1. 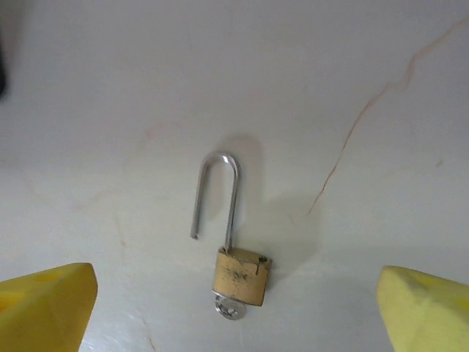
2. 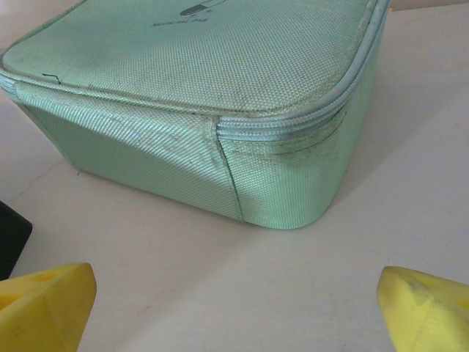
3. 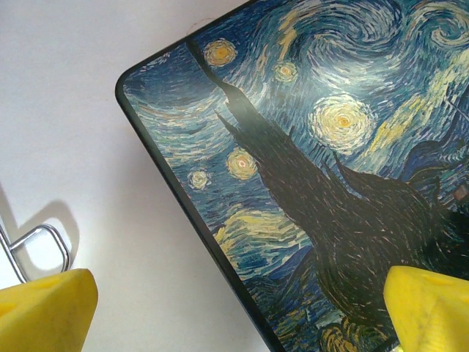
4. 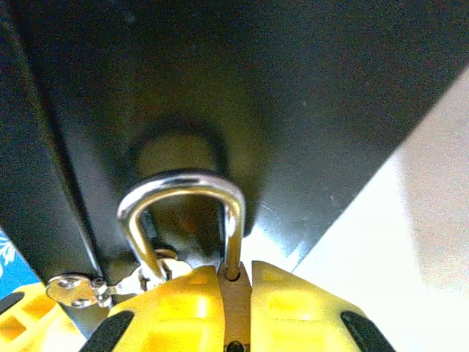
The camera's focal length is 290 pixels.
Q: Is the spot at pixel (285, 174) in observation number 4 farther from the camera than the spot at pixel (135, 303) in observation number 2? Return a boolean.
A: false
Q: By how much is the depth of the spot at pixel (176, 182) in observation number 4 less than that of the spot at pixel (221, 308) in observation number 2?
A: 9.1 cm
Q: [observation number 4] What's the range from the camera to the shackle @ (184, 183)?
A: 6.9 cm
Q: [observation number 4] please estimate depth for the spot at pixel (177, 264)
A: 9.4 cm
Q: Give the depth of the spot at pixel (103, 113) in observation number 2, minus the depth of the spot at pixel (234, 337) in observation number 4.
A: 9.1 cm
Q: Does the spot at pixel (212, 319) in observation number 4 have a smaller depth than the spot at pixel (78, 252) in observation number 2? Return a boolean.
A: true
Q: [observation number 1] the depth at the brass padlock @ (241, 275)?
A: 15.5 cm
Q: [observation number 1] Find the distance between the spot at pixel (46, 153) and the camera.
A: 19.5 cm
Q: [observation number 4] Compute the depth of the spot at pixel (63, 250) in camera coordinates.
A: 8.9 cm
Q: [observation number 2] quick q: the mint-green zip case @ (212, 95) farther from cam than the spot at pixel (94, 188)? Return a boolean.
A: false
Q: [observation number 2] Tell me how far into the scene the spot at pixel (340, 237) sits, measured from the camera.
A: 17.3 cm
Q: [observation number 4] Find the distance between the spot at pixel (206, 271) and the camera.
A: 8.5 cm
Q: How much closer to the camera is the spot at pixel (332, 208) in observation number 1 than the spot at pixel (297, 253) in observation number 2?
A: 2.3 cm
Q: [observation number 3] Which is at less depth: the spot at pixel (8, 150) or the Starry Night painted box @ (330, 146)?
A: the Starry Night painted box @ (330, 146)
